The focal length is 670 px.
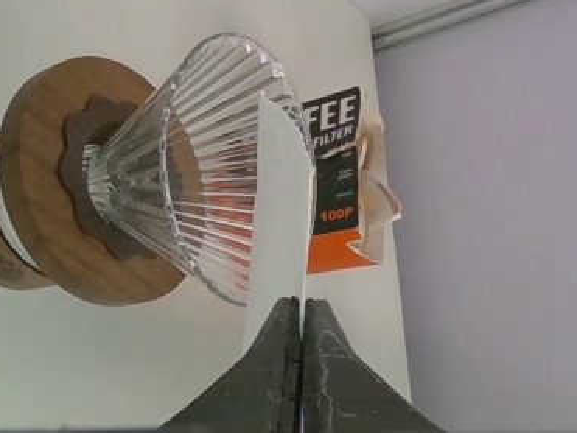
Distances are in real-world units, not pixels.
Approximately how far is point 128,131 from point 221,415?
17.2cm

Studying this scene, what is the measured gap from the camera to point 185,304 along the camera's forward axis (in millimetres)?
509

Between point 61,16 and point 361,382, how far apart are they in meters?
0.43

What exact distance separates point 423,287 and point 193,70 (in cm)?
74.4

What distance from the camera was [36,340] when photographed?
0.39m

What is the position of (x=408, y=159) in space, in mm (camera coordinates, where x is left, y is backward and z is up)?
(-176, -979, 83)

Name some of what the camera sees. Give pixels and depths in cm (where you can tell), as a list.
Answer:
- brown wooden collar [45,183]: 23.6 cm
- filter [282,193]

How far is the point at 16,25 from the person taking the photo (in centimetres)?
42.4

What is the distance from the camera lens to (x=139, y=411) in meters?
0.45

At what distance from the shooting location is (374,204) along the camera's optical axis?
528 millimetres

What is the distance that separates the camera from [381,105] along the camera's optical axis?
101.8 cm

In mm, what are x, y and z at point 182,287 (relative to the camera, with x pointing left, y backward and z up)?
(80, -510, -54)

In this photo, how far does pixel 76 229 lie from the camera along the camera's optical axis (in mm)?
243

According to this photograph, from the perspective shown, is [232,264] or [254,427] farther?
[232,264]

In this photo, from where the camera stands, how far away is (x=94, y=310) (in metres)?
0.43

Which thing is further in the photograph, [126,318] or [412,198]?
[412,198]

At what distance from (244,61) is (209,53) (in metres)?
0.02

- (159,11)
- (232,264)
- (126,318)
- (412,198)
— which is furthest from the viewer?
(412,198)
